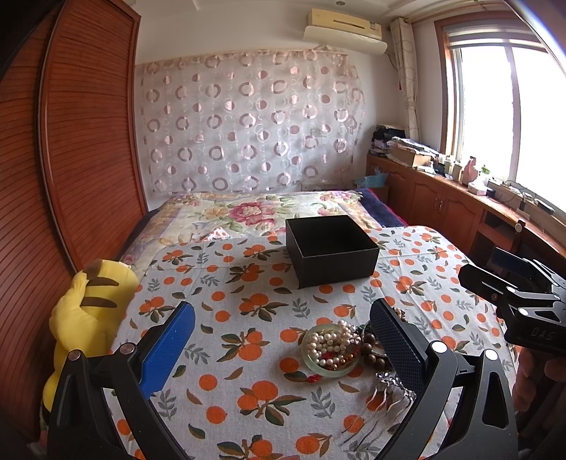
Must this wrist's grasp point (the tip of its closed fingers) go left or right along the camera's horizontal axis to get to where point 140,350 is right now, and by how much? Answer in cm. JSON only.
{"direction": "left", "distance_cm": 5.5}

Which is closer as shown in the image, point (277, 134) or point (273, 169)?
point (277, 134)

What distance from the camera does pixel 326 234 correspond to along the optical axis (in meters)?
0.424

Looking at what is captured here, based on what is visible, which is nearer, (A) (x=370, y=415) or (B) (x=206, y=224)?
(A) (x=370, y=415)

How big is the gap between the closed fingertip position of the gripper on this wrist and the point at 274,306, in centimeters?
17.4

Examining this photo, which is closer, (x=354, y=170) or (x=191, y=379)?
(x=191, y=379)

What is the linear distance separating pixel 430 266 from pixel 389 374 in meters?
0.260

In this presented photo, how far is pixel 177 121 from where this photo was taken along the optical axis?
170.7 cm

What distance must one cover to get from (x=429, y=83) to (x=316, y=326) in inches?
96.20

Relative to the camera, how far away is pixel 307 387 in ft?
0.625

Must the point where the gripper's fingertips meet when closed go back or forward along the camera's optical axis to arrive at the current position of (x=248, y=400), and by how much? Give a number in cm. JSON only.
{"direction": "forward", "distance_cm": 4.6}

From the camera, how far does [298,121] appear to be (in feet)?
6.284

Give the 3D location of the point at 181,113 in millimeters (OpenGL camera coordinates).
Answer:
(-975, 1227, -1678)

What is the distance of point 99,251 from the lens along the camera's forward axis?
2.282ft

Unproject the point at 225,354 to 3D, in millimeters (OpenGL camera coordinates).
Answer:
(-68, -134, -227)

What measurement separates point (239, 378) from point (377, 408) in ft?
0.501

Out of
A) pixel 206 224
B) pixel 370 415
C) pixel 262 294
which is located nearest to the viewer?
pixel 370 415

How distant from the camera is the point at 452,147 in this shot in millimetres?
1445

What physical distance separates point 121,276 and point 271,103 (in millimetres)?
1967

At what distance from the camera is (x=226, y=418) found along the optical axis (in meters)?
0.156

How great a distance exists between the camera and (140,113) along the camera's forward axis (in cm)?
155.5

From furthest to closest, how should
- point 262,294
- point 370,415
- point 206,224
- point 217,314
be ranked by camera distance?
1. point 206,224
2. point 262,294
3. point 217,314
4. point 370,415

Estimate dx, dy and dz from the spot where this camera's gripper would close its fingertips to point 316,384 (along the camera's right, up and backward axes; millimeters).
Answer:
(37, -118, -63)

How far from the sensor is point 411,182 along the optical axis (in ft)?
5.122

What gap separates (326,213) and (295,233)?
871mm

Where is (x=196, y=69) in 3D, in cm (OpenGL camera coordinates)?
(-81.8, 163.1, -147.9)

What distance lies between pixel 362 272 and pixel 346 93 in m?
2.205
